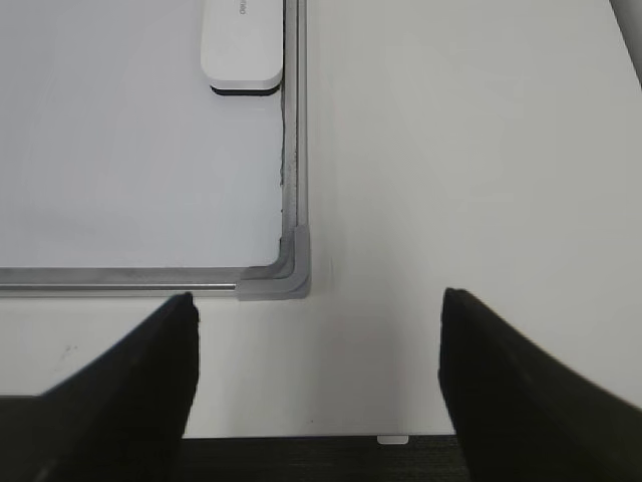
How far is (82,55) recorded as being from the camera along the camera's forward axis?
0.402m

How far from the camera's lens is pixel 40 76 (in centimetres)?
39.2

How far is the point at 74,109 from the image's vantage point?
379 mm

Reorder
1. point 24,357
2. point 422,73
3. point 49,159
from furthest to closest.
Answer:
point 422,73 → point 49,159 → point 24,357

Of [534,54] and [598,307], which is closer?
[598,307]

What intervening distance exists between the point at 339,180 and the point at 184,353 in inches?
10.73

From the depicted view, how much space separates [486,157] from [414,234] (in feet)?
0.292

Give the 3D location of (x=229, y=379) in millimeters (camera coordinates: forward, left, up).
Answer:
(306, 58, -97)

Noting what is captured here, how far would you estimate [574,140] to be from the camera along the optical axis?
1.276 ft

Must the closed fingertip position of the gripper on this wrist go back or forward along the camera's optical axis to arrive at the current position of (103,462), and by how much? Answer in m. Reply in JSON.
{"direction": "back", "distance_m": 0.053}

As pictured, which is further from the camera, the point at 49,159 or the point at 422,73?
the point at 422,73

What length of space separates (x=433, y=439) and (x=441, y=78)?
0.906 ft

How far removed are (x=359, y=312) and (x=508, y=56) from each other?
261 millimetres

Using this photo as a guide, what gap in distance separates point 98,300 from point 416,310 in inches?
8.23

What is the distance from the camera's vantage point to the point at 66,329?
12.44 inches

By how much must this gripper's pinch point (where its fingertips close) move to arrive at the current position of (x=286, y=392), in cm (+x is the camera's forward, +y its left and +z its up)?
(18.3, 2.2, -7.9)

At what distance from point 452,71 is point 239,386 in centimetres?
29.9

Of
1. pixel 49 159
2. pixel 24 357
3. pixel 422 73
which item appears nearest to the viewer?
pixel 24 357

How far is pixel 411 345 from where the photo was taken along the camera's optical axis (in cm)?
31.8

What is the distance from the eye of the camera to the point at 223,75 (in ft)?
1.234

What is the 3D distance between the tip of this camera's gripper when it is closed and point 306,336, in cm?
20.4

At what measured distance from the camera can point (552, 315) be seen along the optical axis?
0.329 m

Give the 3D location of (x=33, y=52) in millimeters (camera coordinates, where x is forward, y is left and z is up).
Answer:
(402, 235, 138)

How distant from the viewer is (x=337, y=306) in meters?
0.327

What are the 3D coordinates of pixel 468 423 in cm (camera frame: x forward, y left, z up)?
(10.4, -3.1, -4.2)

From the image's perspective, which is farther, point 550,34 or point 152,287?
point 550,34

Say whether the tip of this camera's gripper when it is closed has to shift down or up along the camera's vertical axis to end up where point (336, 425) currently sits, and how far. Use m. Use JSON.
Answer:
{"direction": "down", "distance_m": 0.096}
